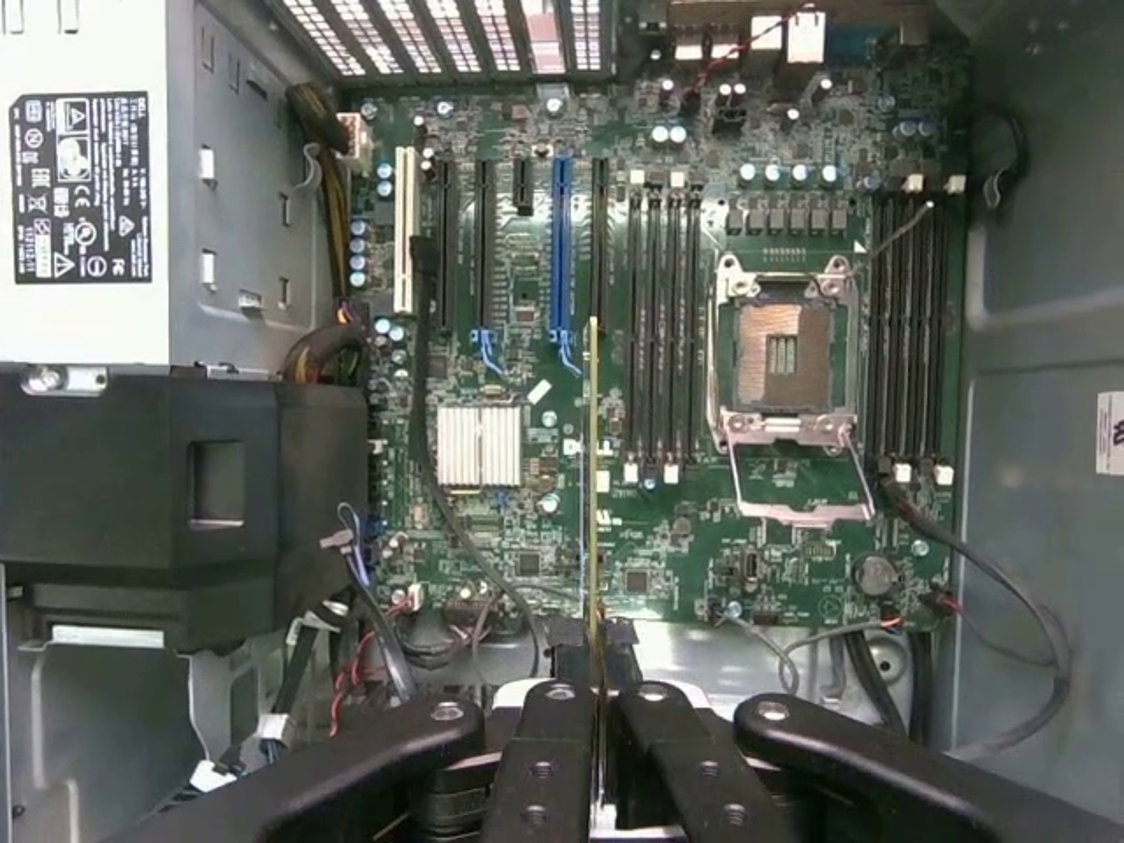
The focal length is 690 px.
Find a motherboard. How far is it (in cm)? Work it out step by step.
Location: (699, 271)
Edge pixels: (659, 72), (659, 619)
Apparent span = 619 − 72 = 547 px
Physical span ≈ 28.9 cm
Depth = focal length × physical span ÷ apparent span = 690 × 28.9 ÷ 547 = 36.5 cm
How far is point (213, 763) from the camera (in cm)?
26.0
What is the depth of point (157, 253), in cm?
23.3
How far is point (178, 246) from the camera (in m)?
0.240
